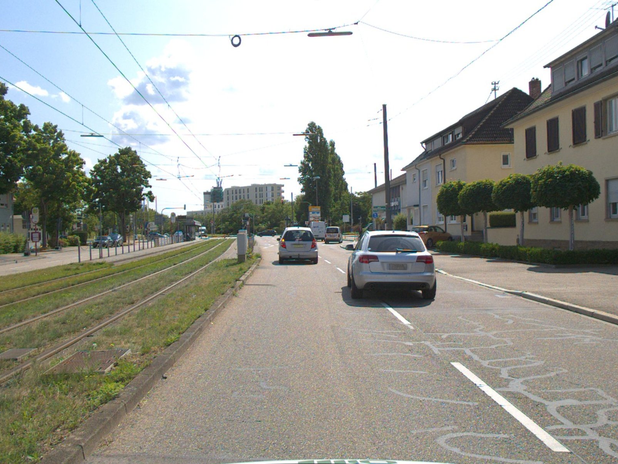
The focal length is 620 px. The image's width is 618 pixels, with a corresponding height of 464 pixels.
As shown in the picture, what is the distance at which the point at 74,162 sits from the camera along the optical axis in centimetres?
6697

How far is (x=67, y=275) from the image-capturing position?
2331cm

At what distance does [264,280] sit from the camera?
1826 cm

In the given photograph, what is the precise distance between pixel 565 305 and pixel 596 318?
1.73m

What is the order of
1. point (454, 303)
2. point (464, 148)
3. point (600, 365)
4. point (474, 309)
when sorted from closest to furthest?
point (600, 365), point (474, 309), point (454, 303), point (464, 148)

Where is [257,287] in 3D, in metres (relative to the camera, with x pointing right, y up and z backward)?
(-1.35, -1.36, -16.25)

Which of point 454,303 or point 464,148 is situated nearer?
point 454,303

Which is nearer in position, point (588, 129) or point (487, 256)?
point (588, 129)

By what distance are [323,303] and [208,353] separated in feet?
17.3

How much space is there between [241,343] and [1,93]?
136ft

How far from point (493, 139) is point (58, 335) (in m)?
37.4

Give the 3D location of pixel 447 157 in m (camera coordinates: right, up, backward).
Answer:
(10.32, 5.27, -46.26)

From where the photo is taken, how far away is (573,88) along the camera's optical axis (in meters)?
27.3

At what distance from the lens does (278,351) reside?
8.03 meters

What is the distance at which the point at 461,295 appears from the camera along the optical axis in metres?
14.2

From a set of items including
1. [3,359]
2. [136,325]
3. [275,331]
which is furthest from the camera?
[136,325]

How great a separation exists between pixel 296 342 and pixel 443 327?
2.65 meters

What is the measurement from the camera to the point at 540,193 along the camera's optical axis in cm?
2281

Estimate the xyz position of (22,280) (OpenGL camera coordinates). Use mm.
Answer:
(-9653, -1565, -21143)

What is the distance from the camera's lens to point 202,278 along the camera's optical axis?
19.9 metres

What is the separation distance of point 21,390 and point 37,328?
4.72 m

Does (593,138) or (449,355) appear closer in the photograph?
(449,355)

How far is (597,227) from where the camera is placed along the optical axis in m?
25.4
